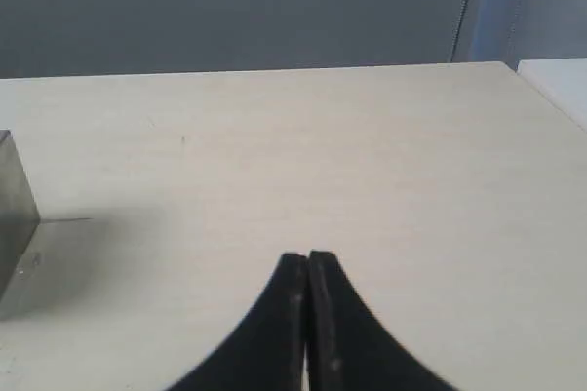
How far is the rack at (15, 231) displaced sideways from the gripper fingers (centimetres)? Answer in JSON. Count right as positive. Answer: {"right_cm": -21.3}
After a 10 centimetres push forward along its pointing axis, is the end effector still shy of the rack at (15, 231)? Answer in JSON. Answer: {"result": true}
